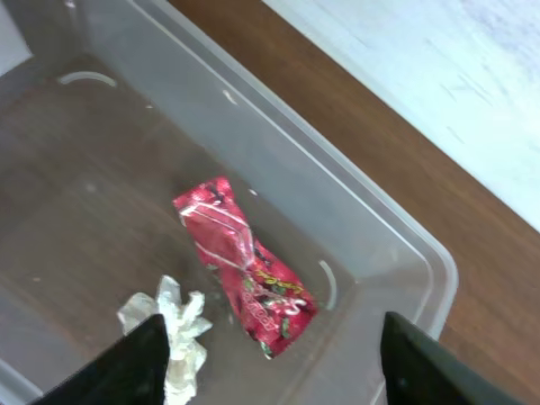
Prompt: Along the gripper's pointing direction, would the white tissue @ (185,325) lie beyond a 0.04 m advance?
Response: Yes

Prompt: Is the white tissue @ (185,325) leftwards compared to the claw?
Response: Yes

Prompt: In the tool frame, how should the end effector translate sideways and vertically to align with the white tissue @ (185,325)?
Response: Left by 0.059 m / down by 0.103 m

